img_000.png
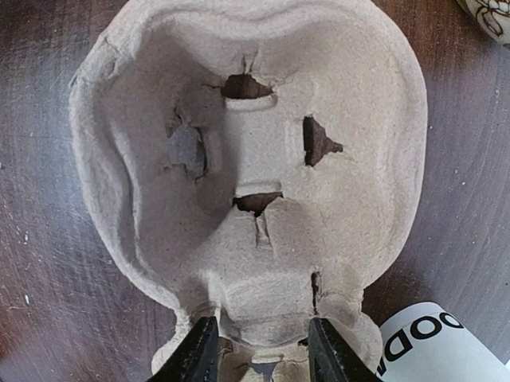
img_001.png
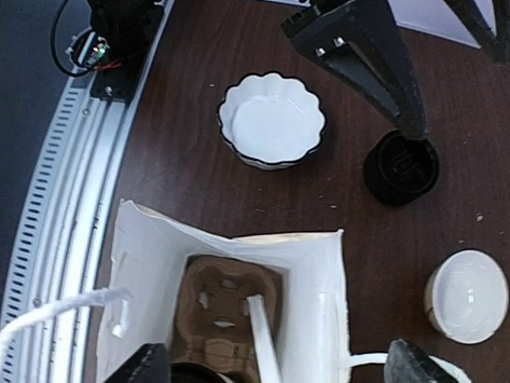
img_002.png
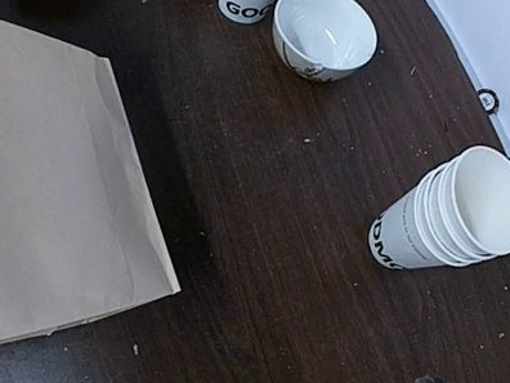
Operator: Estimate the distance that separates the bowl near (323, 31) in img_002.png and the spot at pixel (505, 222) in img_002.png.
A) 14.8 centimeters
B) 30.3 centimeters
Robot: B) 30.3 centimeters
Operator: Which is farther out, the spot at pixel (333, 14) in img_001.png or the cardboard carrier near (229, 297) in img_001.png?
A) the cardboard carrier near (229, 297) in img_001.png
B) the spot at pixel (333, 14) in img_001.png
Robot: A) the cardboard carrier near (229, 297) in img_001.png
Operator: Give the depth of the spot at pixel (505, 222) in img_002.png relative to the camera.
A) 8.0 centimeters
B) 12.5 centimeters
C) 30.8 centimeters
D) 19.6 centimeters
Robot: C) 30.8 centimeters
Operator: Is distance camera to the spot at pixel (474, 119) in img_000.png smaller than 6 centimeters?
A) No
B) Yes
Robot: A) No
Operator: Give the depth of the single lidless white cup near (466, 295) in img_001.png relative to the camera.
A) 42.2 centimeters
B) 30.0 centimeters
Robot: A) 42.2 centimeters
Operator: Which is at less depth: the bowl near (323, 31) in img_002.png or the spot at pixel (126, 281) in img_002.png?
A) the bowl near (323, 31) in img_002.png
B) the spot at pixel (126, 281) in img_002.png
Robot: B) the spot at pixel (126, 281) in img_002.png
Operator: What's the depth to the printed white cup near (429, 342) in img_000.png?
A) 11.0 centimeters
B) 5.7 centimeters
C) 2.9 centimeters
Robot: A) 11.0 centimeters
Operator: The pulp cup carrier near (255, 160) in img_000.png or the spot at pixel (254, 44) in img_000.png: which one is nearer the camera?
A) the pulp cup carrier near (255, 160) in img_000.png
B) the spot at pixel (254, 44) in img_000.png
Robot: B) the spot at pixel (254, 44) in img_000.png
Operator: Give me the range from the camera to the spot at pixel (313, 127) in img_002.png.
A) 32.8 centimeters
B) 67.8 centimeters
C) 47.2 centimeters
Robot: C) 47.2 centimeters
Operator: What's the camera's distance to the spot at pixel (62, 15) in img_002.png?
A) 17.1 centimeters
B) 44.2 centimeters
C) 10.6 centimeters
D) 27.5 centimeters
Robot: B) 44.2 centimeters
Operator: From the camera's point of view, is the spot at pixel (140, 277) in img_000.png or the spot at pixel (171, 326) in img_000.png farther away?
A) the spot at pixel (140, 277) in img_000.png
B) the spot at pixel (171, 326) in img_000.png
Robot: B) the spot at pixel (171, 326) in img_000.png
